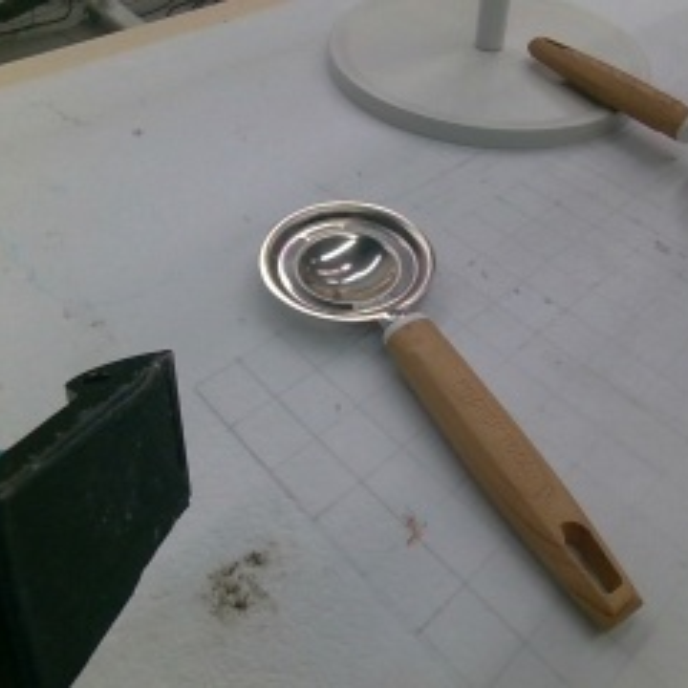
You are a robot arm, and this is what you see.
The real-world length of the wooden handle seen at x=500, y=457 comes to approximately 121 mm.
